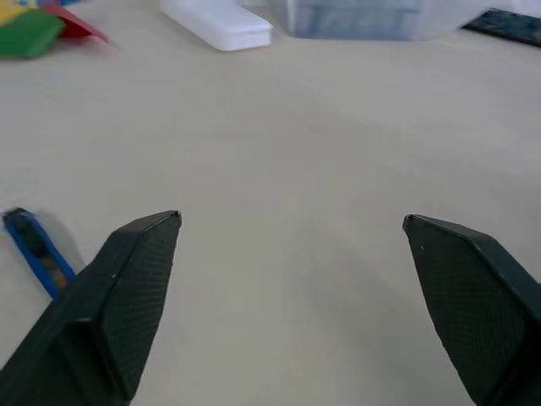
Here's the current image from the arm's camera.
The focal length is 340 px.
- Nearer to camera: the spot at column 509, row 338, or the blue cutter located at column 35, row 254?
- the spot at column 509, row 338
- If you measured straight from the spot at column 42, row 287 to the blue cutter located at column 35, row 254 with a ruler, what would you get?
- ~2.2 centimeters
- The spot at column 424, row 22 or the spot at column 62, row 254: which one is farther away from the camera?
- the spot at column 424, row 22
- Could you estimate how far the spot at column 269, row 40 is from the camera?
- ~44.1 centimeters
